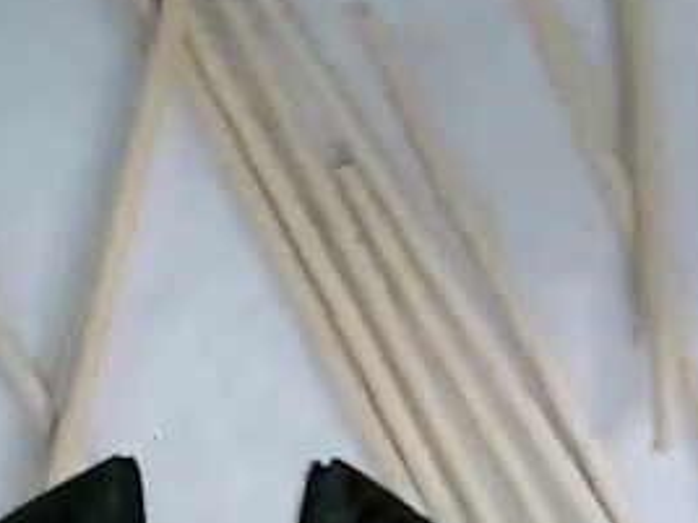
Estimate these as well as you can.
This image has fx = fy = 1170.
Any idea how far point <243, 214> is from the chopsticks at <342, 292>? ~0.027 m
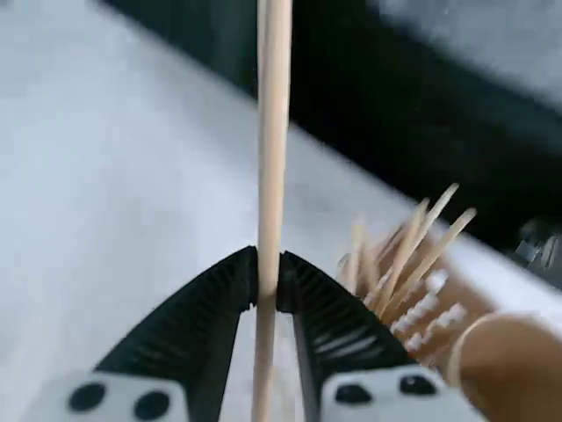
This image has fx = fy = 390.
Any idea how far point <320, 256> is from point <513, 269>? ~0.208 m
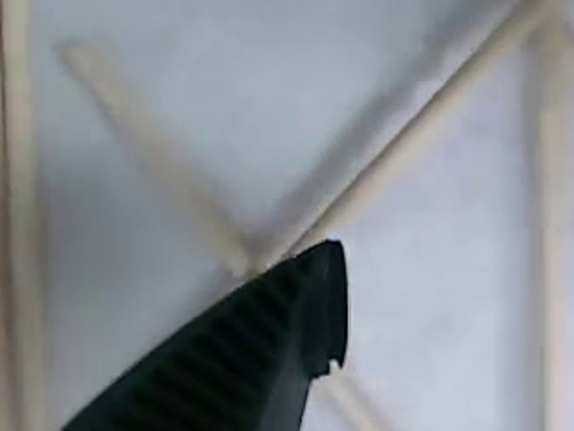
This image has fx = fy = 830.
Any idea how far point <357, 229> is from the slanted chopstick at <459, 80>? ~0.041 m
